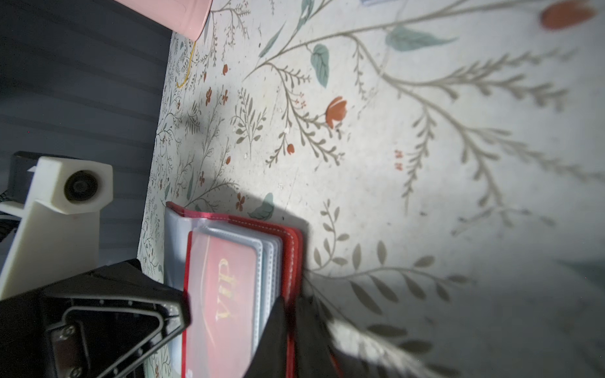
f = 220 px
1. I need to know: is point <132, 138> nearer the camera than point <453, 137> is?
No.
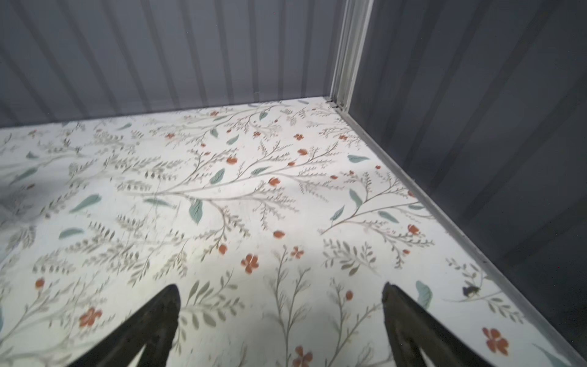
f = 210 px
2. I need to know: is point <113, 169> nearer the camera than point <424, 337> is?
No.
